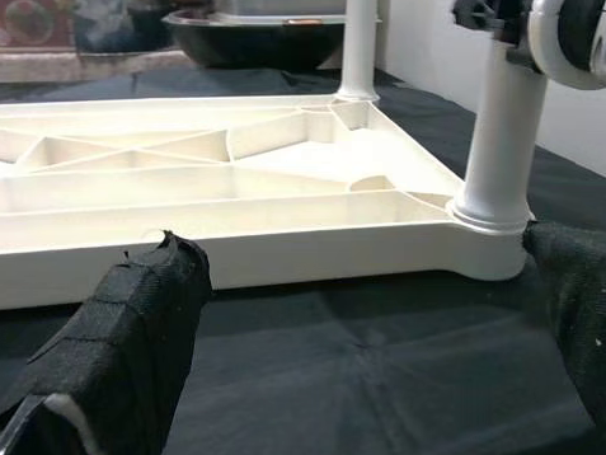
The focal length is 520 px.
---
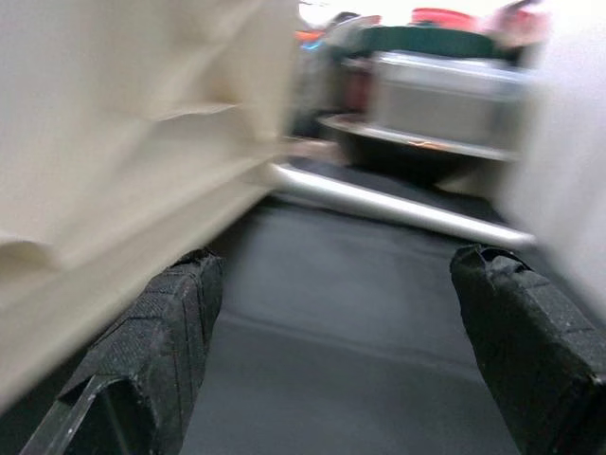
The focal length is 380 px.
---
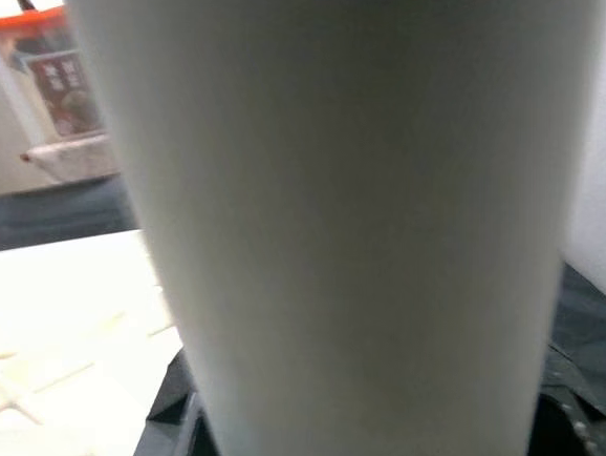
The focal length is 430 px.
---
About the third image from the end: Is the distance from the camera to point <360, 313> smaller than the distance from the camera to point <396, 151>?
yes
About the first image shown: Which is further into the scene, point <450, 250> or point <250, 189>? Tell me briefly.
Point <250, 189> is farther.
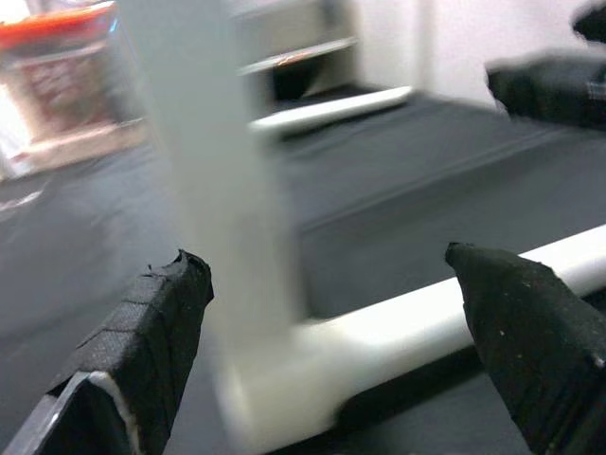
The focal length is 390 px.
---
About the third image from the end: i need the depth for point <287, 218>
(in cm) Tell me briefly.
52.5 cm, roughly.
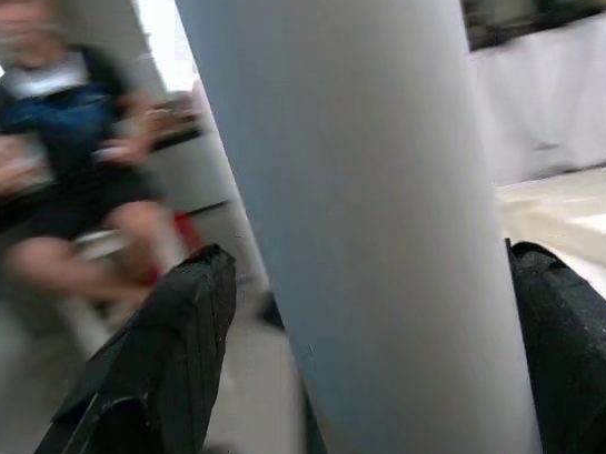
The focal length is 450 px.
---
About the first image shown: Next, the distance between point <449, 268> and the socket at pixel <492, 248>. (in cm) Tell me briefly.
Estimated: 3.0 cm.
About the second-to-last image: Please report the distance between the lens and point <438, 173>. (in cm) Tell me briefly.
The camera is 43.5 cm from point <438, 173>.
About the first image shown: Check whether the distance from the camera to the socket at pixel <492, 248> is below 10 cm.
no
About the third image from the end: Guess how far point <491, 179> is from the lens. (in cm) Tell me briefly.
Depth: 4.5 cm.
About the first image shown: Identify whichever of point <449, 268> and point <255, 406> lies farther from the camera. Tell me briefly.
Point <449, 268>, by depth.
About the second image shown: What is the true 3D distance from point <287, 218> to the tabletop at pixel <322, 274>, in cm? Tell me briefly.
Best guess: 14.7 cm.
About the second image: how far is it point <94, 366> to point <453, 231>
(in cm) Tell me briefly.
Somewhere around 56.3 cm.
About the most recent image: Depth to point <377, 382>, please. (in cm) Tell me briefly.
About 6.5 cm.
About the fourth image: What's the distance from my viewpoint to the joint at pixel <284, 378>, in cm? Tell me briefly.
I'd say 17.5 cm.
